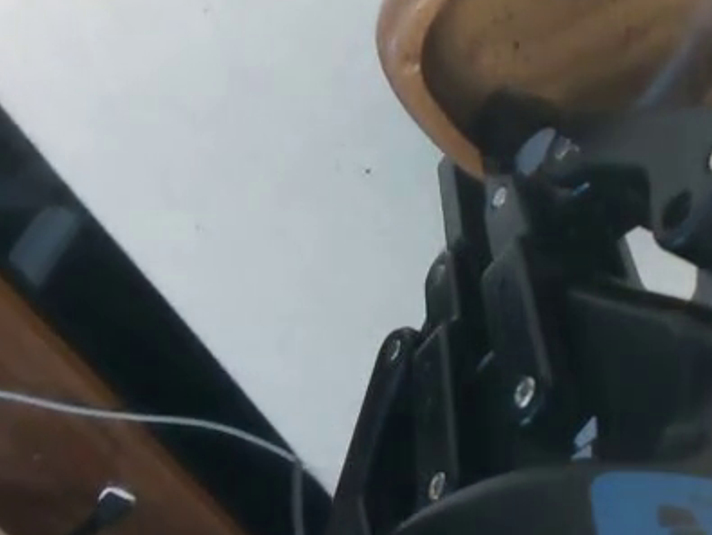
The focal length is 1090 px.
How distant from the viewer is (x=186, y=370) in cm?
75.0

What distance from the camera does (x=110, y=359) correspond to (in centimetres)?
80.2

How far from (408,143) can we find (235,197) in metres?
0.106

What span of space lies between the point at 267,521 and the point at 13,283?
33.0cm

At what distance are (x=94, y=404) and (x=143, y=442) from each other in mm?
61

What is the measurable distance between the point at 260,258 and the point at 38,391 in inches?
15.69

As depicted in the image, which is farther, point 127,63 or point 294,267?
point 294,267

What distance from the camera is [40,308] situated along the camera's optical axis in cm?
78.8

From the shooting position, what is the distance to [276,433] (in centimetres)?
69.4

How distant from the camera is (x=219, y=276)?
56.8cm

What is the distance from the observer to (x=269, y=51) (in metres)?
0.425

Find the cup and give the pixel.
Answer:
(604, 0)

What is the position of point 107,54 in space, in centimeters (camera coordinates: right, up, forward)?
(-10.3, 8.8, 46.2)

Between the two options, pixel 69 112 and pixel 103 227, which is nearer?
pixel 69 112

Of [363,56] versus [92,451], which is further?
[92,451]

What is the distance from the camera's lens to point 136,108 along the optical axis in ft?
1.585

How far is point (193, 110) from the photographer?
0.470 meters

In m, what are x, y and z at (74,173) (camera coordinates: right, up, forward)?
(-0.137, 0.046, 0.541)
